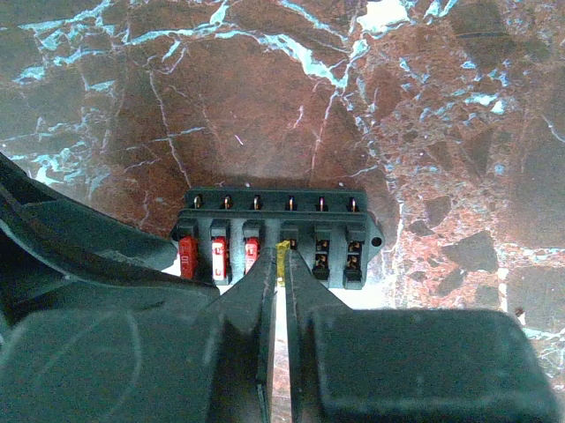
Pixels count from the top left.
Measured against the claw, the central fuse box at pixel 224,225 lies left.
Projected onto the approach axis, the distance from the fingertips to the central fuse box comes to 0.02 meters.
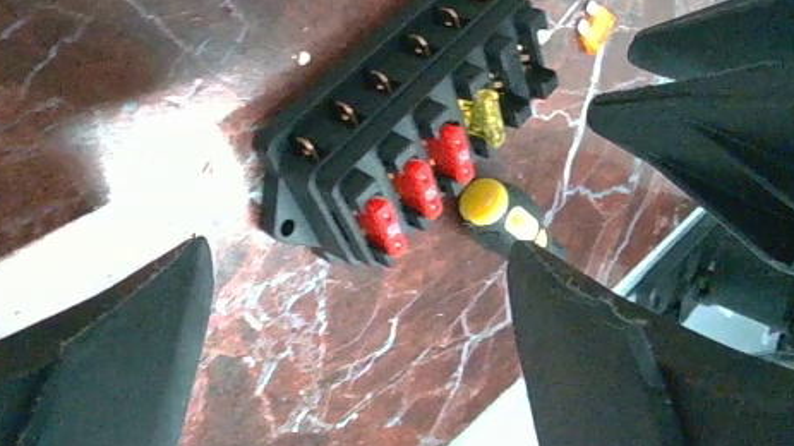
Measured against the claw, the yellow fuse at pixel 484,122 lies right.
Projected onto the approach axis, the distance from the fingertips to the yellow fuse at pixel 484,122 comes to 0.06 meters.
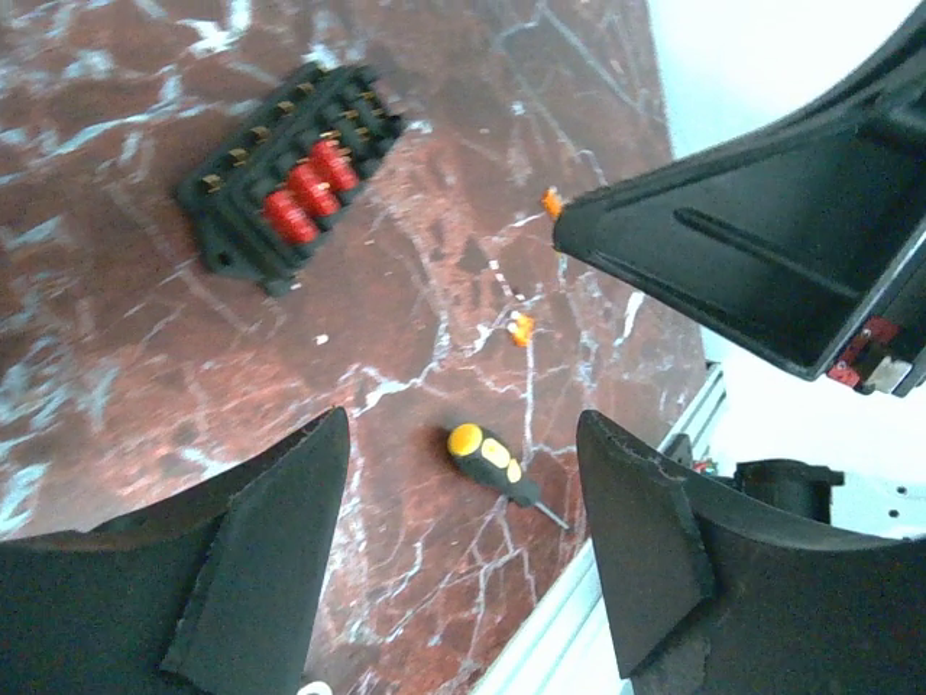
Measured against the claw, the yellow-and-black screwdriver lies right.
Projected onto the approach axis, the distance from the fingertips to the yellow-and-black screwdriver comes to 0.06 meters.
